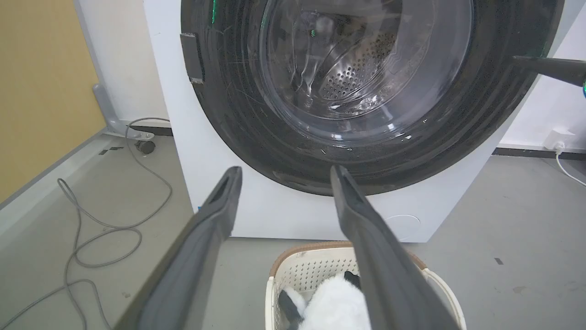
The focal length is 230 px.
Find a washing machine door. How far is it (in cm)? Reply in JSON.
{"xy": [366, 156], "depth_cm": 41.4}
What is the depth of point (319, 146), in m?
0.41
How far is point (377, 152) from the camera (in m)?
0.41
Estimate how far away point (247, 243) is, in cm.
60.8
